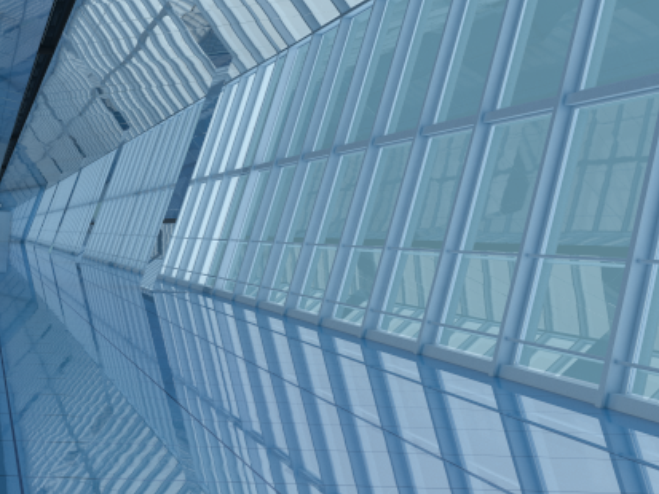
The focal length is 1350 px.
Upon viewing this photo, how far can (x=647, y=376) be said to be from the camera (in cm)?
3423

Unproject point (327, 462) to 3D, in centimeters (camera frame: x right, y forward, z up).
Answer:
(-3, 679, -92)

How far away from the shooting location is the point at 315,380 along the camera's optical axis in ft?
35.1

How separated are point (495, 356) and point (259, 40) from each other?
1282 centimetres

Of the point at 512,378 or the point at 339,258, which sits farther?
the point at 339,258

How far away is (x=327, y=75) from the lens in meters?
21.9

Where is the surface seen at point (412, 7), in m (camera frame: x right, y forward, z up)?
(1.14, 18.05, 3.06)

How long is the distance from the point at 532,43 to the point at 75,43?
1647cm

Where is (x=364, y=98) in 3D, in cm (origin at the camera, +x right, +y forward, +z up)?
(91, 3409, 354)

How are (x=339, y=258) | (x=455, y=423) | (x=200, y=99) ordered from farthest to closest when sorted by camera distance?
(x=200, y=99) → (x=339, y=258) → (x=455, y=423)

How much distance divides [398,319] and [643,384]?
7.13m

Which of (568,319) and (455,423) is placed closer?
(455,423)

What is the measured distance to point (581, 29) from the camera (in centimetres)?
1215

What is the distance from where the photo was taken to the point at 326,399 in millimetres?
9465

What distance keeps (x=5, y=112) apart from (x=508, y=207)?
39.2 ft

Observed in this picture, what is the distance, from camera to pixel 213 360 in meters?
11.8

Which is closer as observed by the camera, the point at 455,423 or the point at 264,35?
the point at 455,423

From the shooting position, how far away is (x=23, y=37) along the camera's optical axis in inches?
770

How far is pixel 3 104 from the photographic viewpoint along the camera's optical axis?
30947mm

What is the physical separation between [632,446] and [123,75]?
1958cm

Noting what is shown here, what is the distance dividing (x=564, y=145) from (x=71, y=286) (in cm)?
1546

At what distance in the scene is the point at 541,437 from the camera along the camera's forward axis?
27.0 ft

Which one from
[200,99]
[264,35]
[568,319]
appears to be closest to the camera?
[264,35]
